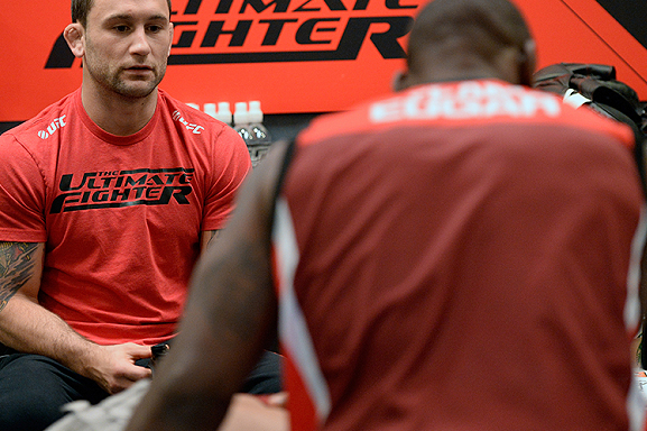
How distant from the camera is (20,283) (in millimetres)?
3509

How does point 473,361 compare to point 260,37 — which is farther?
point 260,37

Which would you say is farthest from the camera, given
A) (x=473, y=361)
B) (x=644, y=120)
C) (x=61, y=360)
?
(x=644, y=120)

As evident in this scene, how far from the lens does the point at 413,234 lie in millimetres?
1487

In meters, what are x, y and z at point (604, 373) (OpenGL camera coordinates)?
(0.28, -0.15, -1.52)

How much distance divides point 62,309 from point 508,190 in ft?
7.42

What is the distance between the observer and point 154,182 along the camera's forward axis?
3.69 m

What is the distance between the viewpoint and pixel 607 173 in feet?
5.05

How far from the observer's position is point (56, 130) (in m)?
3.70

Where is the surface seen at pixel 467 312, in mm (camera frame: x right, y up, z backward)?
(136, -92, -1467)

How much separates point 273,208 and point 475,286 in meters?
0.24

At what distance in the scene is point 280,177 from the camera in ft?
5.16

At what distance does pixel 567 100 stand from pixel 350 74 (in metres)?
1.16

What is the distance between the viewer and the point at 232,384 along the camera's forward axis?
1663mm

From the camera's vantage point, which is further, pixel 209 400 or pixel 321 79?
pixel 321 79

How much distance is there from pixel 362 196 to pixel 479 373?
204mm

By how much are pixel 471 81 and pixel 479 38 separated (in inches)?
2.7

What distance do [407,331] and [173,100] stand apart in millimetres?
2622

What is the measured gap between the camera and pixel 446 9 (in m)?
1.71

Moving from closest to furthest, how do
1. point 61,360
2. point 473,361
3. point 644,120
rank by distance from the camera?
point 473,361
point 61,360
point 644,120

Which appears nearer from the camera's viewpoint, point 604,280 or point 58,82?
point 604,280

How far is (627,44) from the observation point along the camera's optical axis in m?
5.58

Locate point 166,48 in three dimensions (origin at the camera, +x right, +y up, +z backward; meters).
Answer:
(-0.39, 0.42, -3.86)
